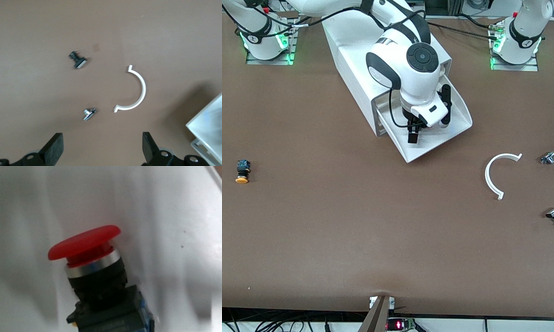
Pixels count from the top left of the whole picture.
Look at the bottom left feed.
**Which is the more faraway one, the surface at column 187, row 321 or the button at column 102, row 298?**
surface at column 187, row 321

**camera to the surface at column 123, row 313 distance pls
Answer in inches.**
5.8

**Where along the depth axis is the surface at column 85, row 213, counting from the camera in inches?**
6.8

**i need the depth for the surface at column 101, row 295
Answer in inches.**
5.8

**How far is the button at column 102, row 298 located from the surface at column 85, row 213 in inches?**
2.0

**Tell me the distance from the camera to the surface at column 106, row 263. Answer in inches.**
5.7

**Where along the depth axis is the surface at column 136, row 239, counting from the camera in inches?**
6.7

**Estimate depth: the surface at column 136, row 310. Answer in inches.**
5.7

